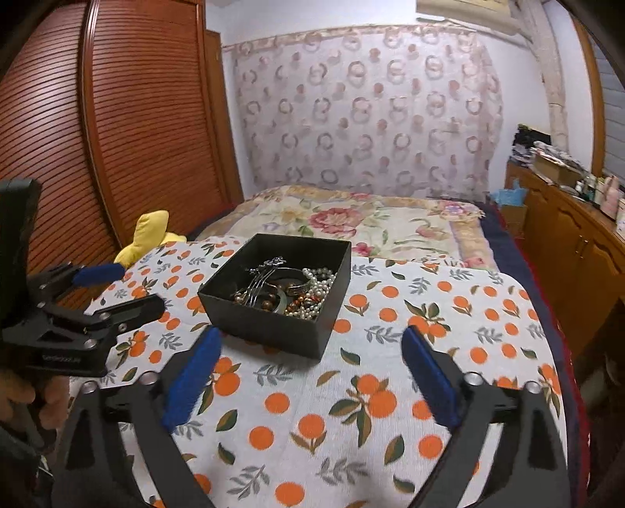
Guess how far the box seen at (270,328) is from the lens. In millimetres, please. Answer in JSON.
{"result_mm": 207}
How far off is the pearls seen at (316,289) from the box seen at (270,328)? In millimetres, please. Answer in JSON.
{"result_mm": 81}
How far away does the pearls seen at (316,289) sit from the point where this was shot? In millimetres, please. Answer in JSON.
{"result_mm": 270}
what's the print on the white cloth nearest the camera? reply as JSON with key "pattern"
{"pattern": "oranges and leaves"}
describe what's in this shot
A bedroom with a bed covered in printed cloth, an open dark box of jewelry on it, wooden cabinetry on both sides, a patterned curtain behind, and black and blue grippers in the foreground.
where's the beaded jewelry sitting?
It's inside the open dark box on the bed.
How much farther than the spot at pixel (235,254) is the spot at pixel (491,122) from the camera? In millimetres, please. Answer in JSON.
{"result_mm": 982}
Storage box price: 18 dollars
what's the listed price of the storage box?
The storage box is listed at 18 dollars.
